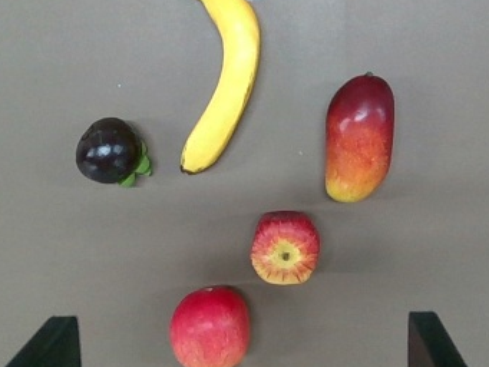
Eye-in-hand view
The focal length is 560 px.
Is the banana to your left, gripper-wise?
1) No
2) Yes
2
Horizontal alignment with the small red apple @ <286, 240> requires moving which way, left or right?
1) right
2) left
1
Would the gripper still be short of the banana after advancing 200 mm in the direction it points?
1) Yes
2) No
1
Which direction along the image's vertical axis must the gripper shift to point at the banana?
1) up
2) down
1
